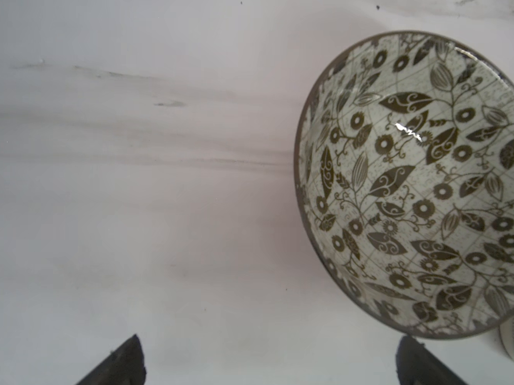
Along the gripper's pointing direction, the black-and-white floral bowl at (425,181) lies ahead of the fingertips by 7.3cm.
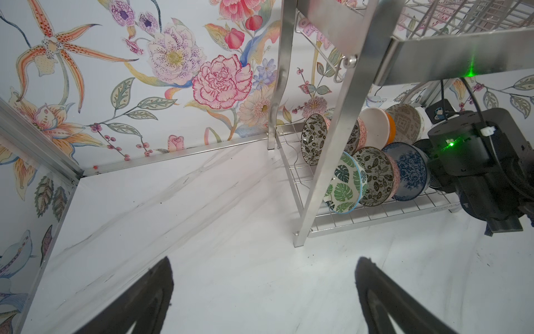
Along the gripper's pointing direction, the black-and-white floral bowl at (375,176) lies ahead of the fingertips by 26.0cm.
